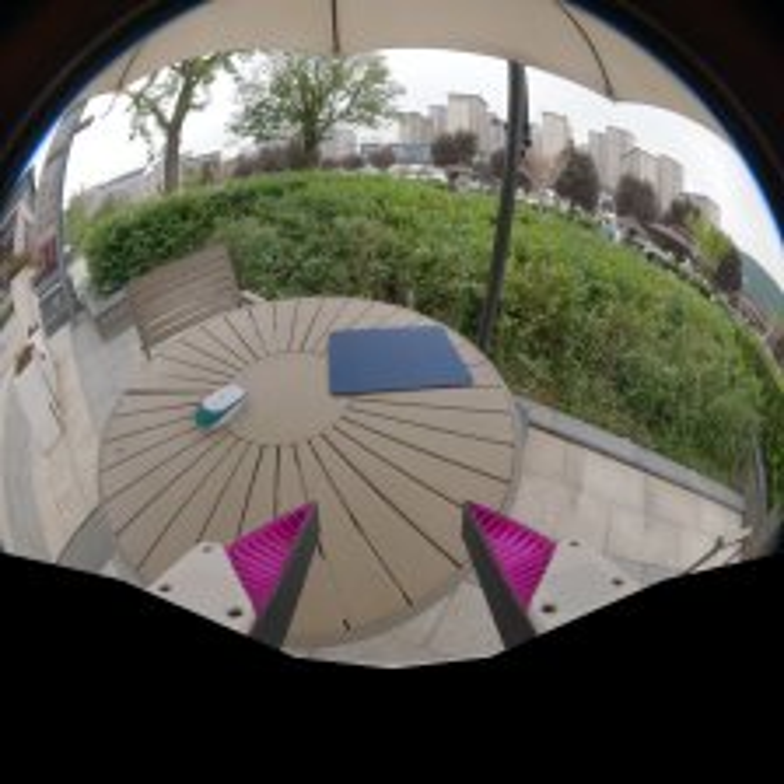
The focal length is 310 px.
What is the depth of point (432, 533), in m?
0.321
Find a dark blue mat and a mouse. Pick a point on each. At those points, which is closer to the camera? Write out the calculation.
Dark blue mat: pixel (400, 358), depth ≈ 57.5 cm
Mouse: pixel (222, 407), depth ≈ 41.8 cm
Comparison: 41.8 < 57.5
Closer to the camera: mouse
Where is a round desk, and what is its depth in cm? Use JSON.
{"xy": [334, 474], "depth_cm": 37.8}
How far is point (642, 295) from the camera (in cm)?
112.5
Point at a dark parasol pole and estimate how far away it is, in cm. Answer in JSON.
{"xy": [505, 211], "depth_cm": 76.2}
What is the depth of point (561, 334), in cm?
148.5
